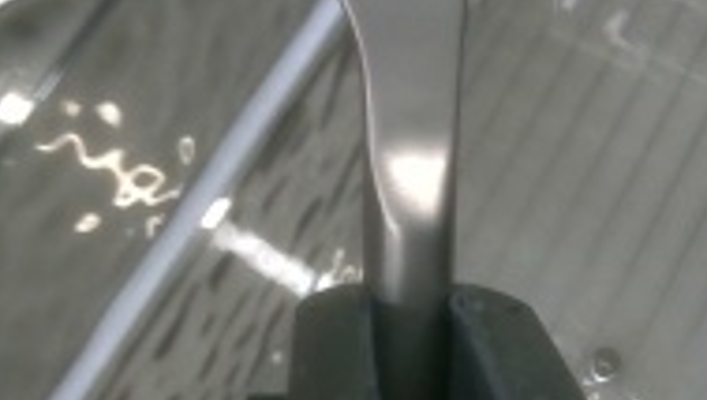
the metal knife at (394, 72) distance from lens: 8.9 cm
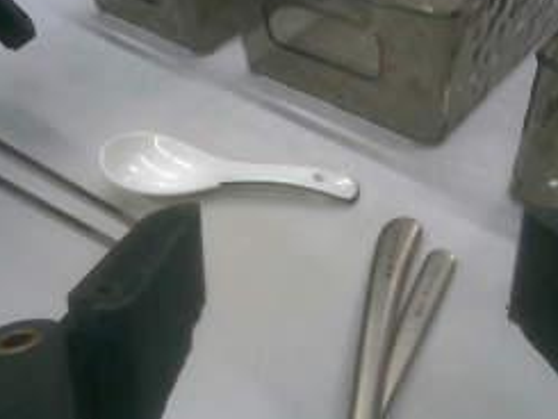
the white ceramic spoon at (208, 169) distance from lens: 26.9 cm
